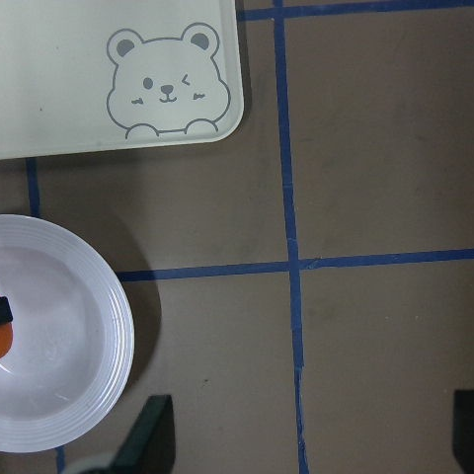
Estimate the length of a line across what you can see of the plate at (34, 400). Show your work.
Physical span ≈ 21.7 cm
Edge pixels: (45, 221), (45, 448)
Span in pixels = 448 − 221 = 227 px
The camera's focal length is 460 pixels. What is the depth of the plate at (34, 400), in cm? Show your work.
Distance from the camera = focal length × physical span / span in pixels = 460 × 21.7 / 227 = 44.0 cm
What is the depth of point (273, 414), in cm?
46.4
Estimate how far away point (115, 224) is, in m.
0.445
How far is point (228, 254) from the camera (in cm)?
44.9
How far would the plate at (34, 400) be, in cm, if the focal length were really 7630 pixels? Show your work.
Distance from the camera = focal length × physical span / span in pixels = 7630 × 21.7 / 227 = 729.4 cm
